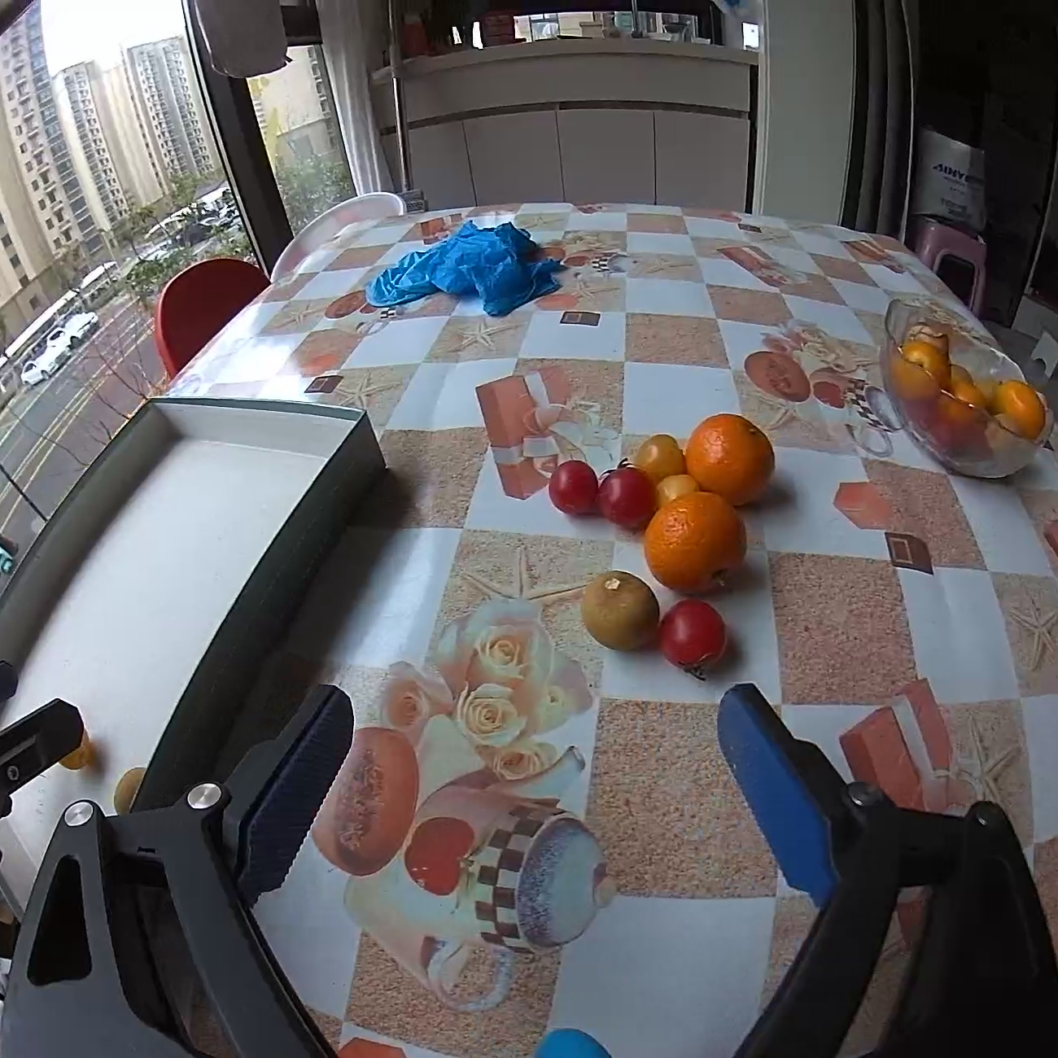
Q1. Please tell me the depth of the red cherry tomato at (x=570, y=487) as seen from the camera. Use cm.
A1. ~19.6 centimeters.

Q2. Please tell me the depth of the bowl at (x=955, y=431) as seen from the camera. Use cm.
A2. ~17.9 centimeters.

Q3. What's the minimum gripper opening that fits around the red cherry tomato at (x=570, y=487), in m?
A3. ~0.020 meters.

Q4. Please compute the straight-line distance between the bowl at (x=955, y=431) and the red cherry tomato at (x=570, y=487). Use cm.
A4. ~20.1 centimeters.

